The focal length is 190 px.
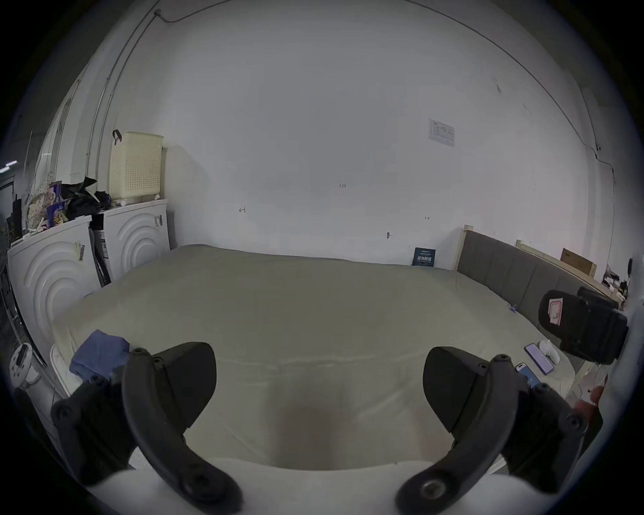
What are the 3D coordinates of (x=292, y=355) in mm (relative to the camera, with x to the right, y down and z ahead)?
(-74, 242, 429)

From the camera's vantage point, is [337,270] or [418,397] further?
[337,270]

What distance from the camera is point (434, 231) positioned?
1179 millimetres

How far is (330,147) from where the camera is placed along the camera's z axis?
1035 mm

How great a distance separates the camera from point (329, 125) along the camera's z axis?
990mm

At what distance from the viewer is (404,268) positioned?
3.730 feet

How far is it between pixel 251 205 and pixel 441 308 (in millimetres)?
1199

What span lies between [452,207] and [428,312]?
2.935ft

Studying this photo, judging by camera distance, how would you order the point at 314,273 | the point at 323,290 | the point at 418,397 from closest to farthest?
the point at 418,397, the point at 323,290, the point at 314,273

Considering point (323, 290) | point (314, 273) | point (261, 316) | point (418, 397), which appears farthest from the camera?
point (314, 273)

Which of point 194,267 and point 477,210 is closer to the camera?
point 194,267

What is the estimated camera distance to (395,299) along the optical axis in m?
0.743

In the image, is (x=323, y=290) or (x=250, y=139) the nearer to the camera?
(x=323, y=290)

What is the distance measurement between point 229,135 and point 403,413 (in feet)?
5.090

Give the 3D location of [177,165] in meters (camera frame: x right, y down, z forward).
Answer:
(-1.089, -0.701, 1.045)

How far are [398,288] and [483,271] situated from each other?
0.611 meters

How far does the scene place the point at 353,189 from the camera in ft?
3.654

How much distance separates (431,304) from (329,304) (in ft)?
1.440

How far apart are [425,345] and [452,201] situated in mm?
1090

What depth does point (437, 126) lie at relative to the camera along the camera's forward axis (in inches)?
37.33

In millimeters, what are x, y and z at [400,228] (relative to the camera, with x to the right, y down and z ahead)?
(515, -199, 1181)

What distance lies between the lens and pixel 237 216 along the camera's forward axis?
116.6cm

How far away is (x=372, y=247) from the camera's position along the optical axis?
47.92 inches
